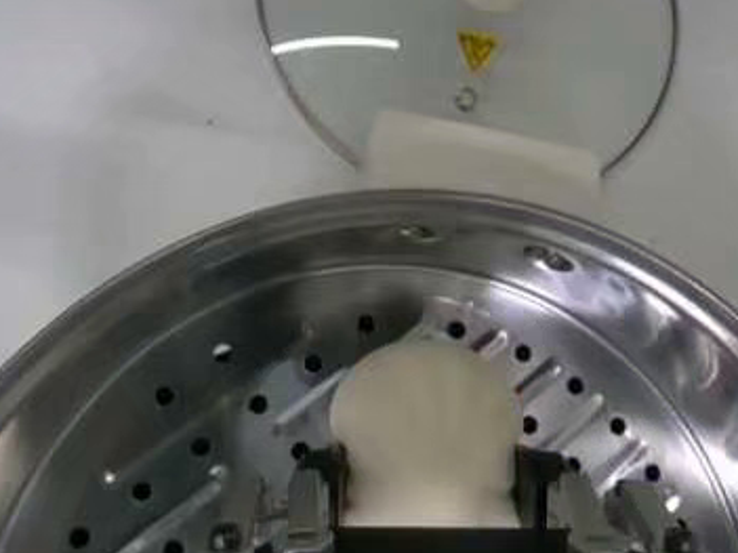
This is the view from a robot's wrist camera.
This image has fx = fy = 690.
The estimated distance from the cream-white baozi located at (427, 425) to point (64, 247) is 27.5 cm.
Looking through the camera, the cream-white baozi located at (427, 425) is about 22.6 cm away.
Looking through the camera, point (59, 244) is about 40.7 cm away.
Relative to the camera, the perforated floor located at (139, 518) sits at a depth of 24.1 cm.
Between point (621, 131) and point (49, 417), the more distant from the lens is point (621, 131).
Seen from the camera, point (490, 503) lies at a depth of 22.2 cm.
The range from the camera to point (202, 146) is 42.8 cm.
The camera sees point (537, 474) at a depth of 21.7 cm.
